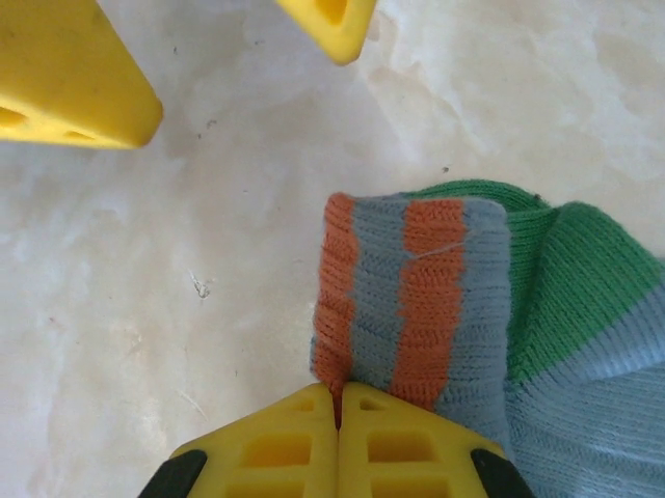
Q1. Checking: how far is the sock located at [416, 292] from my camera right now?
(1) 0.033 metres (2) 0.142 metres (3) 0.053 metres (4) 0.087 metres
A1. (4)

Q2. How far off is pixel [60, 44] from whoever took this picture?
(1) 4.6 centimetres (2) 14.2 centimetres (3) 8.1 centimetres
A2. (3)

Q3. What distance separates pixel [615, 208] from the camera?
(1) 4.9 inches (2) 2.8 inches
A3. (1)

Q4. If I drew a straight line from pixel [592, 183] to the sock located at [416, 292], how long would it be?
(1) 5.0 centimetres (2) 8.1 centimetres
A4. (2)

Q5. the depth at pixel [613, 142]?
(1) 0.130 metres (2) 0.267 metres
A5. (1)

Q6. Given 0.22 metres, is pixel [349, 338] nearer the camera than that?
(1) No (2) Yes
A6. (2)

